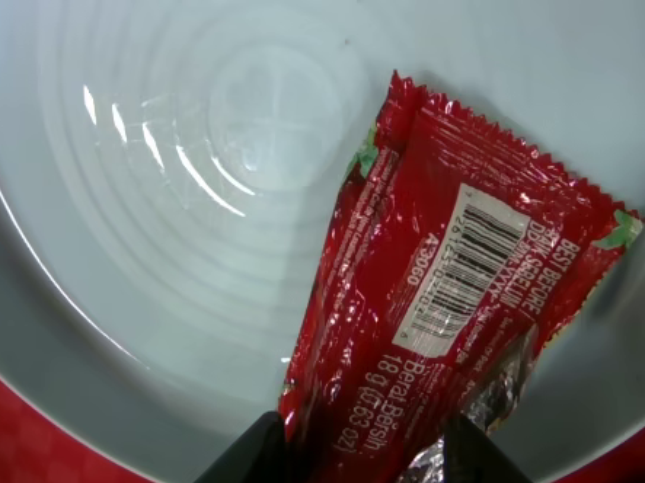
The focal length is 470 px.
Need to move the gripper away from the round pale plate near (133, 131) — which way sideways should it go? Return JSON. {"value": "right"}
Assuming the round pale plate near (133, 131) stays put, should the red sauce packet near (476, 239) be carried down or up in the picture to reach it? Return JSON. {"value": "up"}
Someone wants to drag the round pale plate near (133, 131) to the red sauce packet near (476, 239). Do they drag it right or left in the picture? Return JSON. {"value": "right"}
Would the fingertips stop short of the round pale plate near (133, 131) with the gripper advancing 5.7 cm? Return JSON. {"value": false}
